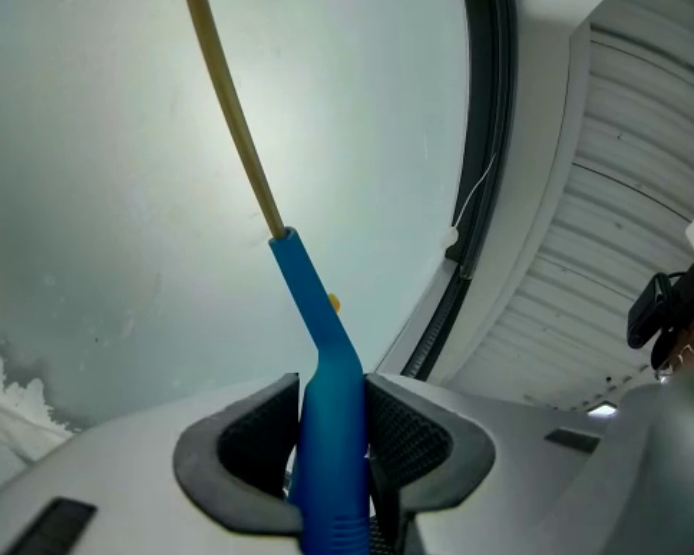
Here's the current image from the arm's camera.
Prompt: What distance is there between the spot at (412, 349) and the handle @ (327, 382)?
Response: around 52.8 cm

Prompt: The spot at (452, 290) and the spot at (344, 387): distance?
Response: around 66.6 cm

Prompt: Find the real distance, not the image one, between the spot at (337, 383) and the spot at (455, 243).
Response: around 70.5 cm

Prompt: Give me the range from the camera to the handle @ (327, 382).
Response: around 9.2 cm

